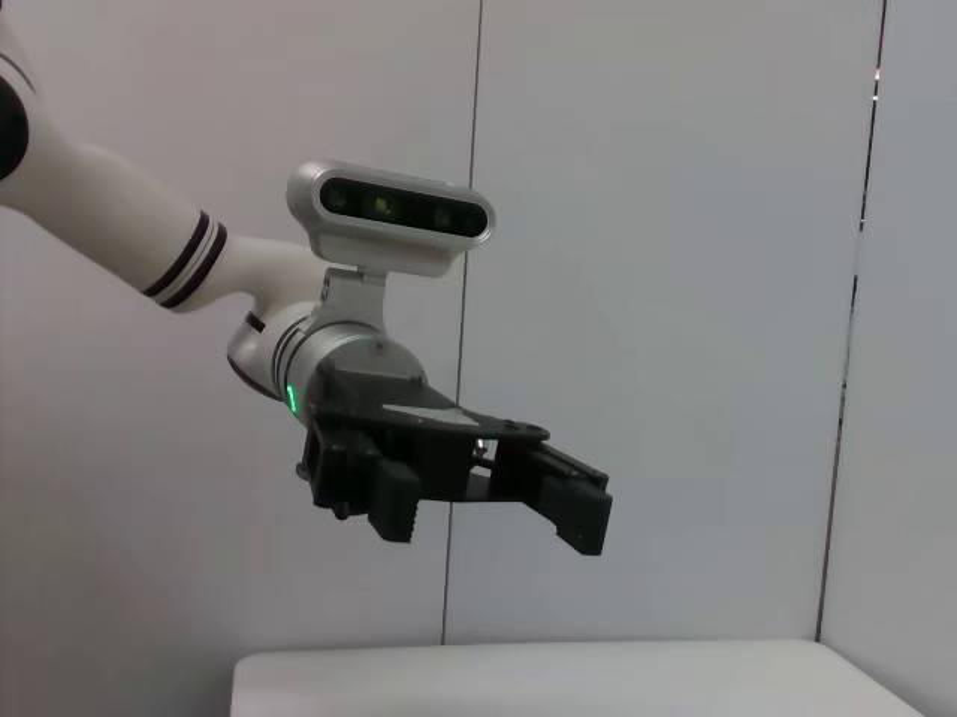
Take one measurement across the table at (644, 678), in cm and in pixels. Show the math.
Actual span ≈ 65.4 cm
Edge pixels: (234, 678), (871, 678)
Span in pixels = 871 - 234 = 637 px
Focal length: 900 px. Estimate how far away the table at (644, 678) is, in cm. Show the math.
Depth = focal length * actual span / span in pixels = 900 * 65.4 / 637 = 92.4 cm
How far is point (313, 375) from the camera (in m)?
0.475
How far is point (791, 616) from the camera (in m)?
1.061
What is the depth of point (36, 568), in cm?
87.9
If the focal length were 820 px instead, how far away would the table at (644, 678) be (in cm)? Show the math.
Depth = focal length * actual span / span in pixels = 820 * 65.4 / 637 = 84.2 cm
